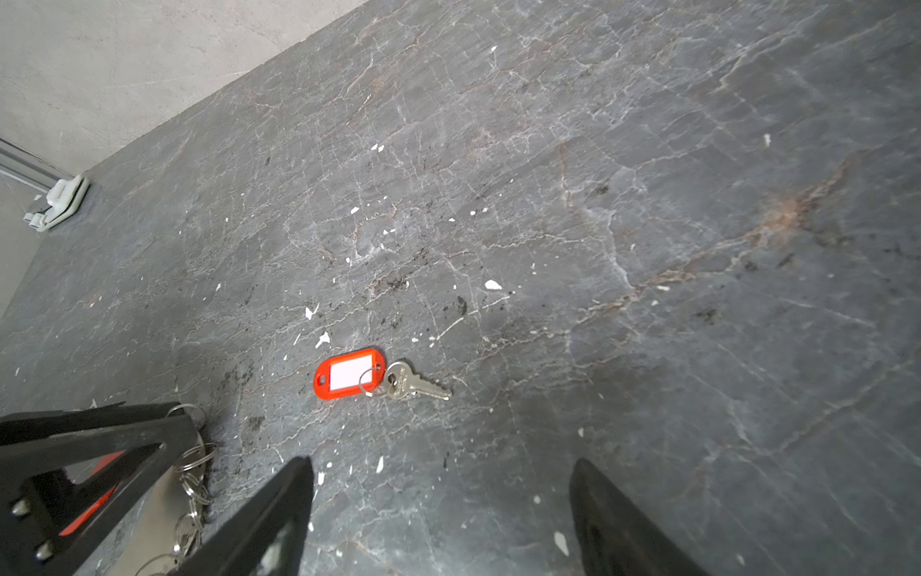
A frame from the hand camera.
To avoid the white label, the gripper should sidestep right.
With respect to the fingertips, the small metal key shows up on the left side of the frame.
